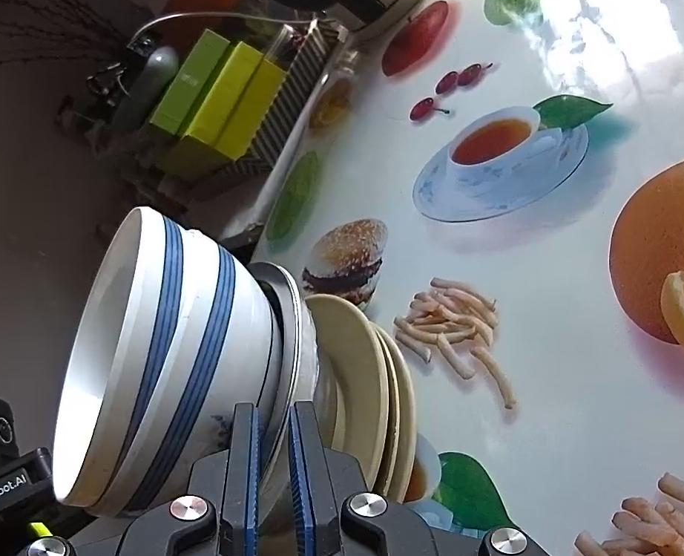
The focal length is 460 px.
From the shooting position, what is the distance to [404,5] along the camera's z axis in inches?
14.83

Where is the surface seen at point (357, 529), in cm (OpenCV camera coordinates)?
(0.4, 4.6, 7.5)

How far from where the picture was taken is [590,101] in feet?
0.562

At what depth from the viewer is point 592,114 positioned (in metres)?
0.168

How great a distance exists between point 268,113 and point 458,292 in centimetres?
38.0

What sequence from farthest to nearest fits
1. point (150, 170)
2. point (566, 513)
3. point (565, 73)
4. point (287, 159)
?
point (150, 170)
point (287, 159)
point (565, 73)
point (566, 513)

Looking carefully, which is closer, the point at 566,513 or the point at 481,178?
the point at 566,513

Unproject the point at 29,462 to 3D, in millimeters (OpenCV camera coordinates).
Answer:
(-130, 79, 149)

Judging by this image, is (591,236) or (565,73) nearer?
(591,236)

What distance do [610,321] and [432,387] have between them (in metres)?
0.079

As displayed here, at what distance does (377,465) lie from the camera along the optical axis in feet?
0.466

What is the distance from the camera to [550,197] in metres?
0.174

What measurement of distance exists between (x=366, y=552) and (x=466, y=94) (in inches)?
9.87

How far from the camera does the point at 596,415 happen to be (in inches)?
4.78

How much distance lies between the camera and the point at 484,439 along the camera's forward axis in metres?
0.151

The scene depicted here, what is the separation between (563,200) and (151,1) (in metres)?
0.670

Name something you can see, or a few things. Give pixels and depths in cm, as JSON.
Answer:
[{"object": "plates", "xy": [366, 380], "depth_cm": 16.6}, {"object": "striped bowls", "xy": [166, 370], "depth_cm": 11.0}, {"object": "metal bowl", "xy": [288, 341], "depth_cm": 13.8}]

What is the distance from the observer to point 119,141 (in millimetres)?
763
